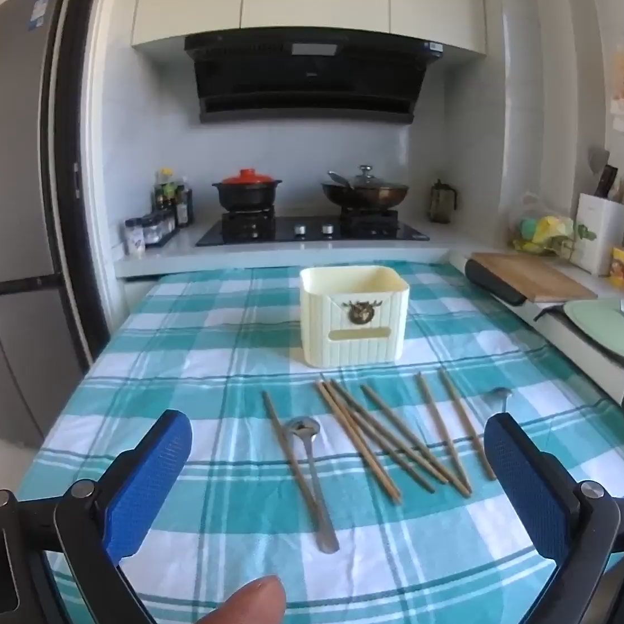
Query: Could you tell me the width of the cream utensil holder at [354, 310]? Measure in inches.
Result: 6.3 inches, roughly.
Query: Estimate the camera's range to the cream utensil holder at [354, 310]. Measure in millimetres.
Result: 506 millimetres, roughly.
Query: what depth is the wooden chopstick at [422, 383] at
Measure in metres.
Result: Depth: 0.505 metres.
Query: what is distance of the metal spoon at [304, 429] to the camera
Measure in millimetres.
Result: Somewhere near 414 millimetres.
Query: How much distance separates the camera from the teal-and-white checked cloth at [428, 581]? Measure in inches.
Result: Depth: 9.1 inches.
